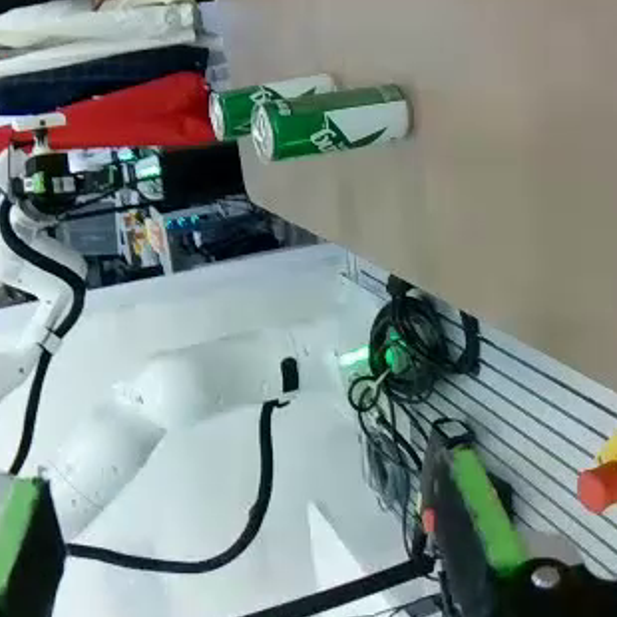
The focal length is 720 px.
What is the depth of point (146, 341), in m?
2.14
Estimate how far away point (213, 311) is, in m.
2.21
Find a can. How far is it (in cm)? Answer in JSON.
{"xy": [357, 116], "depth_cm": 60.1}
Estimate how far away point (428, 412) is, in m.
1.00
